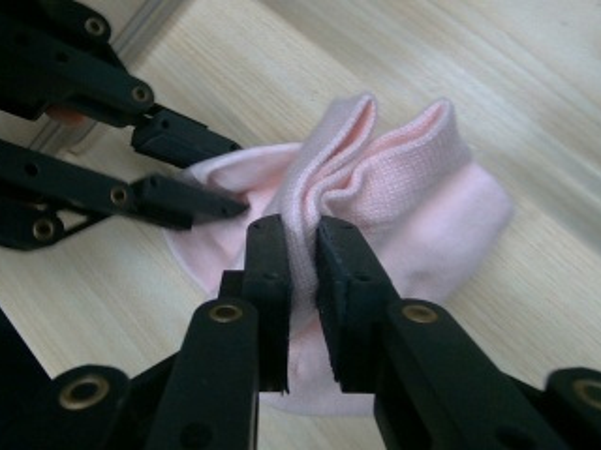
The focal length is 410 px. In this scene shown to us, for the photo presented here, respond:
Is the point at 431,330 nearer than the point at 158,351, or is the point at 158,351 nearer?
the point at 431,330

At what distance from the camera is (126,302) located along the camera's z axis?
0.553 feet

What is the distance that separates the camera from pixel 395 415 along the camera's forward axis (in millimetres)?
66

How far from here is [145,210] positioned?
128mm

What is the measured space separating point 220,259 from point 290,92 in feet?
0.236

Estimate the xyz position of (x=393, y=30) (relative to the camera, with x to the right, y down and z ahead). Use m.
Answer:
(0.035, -0.074, 0.158)

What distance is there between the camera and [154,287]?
0.167 m

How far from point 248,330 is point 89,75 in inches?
4.08

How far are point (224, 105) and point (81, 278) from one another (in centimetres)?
9.9

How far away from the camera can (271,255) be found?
0.082 m

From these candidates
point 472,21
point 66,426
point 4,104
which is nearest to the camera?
point 66,426

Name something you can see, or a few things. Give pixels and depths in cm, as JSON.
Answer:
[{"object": "pink sock", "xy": [419, 188], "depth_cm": 12.2}]

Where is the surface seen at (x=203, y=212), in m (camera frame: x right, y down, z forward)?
(-0.031, -0.004, 0.129)

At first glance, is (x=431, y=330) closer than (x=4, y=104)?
Yes

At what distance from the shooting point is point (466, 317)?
0.144m

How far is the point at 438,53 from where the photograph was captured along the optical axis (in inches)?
6.06

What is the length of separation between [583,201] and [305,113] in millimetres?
100

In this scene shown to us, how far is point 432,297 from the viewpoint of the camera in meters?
0.133
